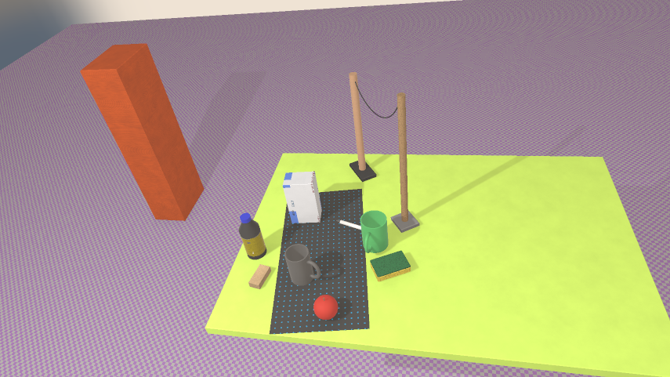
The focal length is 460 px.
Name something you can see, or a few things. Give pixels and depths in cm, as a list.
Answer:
- box (259,277): 130.3 cm
- mug (302,267): 124.2 cm
- bottle (251,237): 132.4 cm
- sponge (390,266): 127.0 cm

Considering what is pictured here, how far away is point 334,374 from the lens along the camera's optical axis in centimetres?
192.8

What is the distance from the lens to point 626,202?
2.476 metres

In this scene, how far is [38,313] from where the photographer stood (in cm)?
236.9

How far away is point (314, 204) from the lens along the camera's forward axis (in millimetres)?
1422

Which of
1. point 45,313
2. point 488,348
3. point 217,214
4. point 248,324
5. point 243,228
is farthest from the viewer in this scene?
point 217,214

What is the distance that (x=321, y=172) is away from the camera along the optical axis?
5.480 ft

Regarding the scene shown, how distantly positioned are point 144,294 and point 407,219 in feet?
5.315

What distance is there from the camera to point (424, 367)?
190.6 centimetres

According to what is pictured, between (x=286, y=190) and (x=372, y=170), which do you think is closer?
(x=286, y=190)

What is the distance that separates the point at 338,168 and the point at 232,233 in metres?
1.194

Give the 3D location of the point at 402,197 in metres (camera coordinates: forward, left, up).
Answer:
(1.347, -0.197, -0.025)

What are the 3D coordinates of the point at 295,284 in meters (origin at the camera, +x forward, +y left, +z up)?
(1.291, 0.112, -0.271)

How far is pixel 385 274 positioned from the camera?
125.3 cm

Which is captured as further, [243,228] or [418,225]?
[418,225]

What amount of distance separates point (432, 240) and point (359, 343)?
396mm

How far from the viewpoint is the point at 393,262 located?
1277 millimetres

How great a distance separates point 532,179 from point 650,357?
2.073ft
